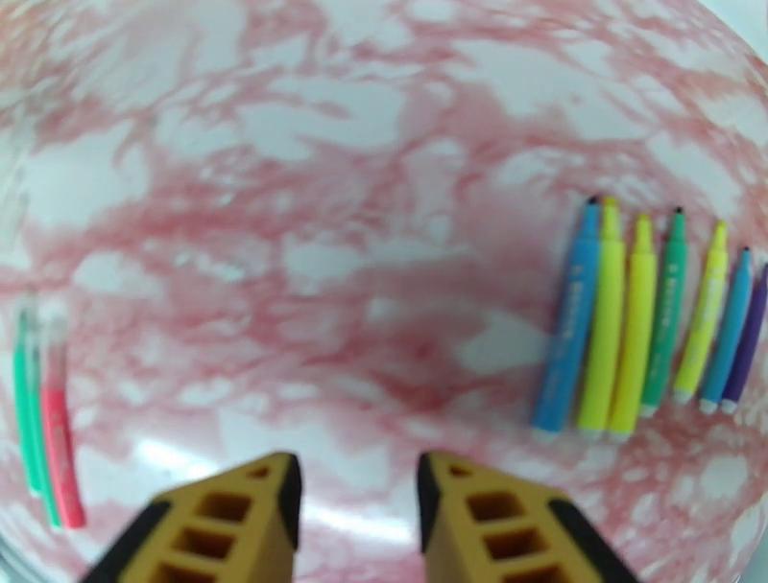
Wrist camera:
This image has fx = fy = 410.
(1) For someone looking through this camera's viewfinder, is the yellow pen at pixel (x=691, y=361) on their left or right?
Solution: right
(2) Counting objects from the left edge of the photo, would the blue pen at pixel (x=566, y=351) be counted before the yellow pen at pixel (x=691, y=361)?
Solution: yes
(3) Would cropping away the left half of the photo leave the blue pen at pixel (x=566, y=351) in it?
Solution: yes
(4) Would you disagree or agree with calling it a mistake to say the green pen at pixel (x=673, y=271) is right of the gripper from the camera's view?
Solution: disagree
